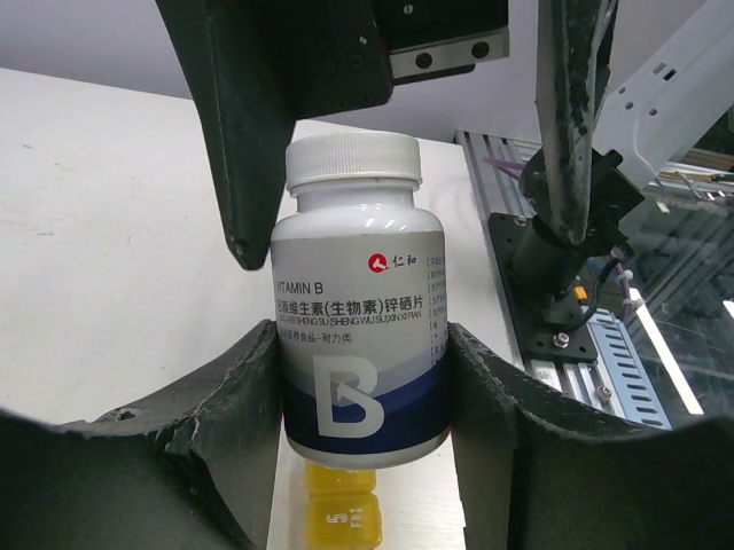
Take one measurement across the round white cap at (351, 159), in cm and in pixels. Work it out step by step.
Actual size ≈ 3.6 cm
Edge pixels: (287, 163), (419, 155)
Apparent size = √((419 - 287)² + (163 - 155)²) = 132 px
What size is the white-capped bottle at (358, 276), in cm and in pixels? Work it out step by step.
Actual size ≈ 8.5 cm
Edge pixels: (352, 132), (368, 468)
Apparent size = √((368 - 352)² + (468 - 132)²) = 336 px
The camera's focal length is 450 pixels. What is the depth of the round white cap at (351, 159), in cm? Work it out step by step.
Depth = focal length · actual size / apparent size = 450 · 3.6 / 132 = 12.3 cm
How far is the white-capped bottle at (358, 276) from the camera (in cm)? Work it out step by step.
Depth = focal length · actual size / apparent size = 450 · 8.5 / 336 = 11.4 cm
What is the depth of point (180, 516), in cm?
6.7
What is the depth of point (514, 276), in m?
0.44
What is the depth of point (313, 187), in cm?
11.5
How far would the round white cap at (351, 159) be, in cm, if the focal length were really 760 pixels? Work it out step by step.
Depth = focal length · actual size / apparent size = 760 · 3.6 / 132 = 20.7 cm
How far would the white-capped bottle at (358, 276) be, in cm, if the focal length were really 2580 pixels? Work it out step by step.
Depth = focal length · actual size / apparent size = 2580 · 8.5 / 336 = 65.3 cm
